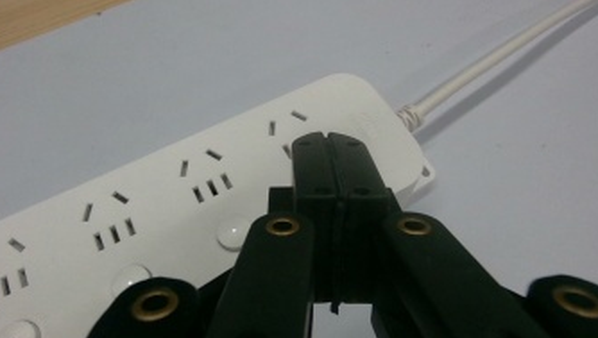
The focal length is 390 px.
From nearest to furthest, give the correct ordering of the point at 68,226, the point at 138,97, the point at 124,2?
the point at 68,226, the point at 138,97, the point at 124,2

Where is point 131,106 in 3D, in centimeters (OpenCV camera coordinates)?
(-9.4, -3.5, 21.9)

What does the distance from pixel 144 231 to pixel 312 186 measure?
9.3 centimetres

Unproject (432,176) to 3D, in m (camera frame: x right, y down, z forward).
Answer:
(0.065, 0.004, 0.189)

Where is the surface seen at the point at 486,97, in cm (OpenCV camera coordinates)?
(10.6, -4.0, 22.1)

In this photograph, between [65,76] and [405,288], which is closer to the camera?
[405,288]

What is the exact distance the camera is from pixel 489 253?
178mm

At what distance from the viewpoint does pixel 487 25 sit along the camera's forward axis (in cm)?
24.8

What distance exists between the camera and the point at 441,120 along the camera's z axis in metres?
0.213

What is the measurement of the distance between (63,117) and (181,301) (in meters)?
0.197

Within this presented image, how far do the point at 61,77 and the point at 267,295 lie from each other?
0.747 ft

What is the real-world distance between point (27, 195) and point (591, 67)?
32.2 centimetres

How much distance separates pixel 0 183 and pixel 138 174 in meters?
0.092

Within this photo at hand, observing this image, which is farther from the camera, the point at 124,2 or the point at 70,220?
the point at 124,2

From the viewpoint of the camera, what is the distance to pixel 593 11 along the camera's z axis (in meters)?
0.253

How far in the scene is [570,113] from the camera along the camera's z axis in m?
0.216

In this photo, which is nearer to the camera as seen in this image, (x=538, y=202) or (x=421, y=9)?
(x=538, y=202)

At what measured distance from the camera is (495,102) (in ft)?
0.718

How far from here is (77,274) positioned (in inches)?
5.60

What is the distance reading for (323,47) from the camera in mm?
239

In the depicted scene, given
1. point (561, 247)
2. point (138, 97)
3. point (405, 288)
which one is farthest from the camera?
point (138, 97)

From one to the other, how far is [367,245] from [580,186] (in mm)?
169

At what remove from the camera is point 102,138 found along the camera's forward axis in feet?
0.684
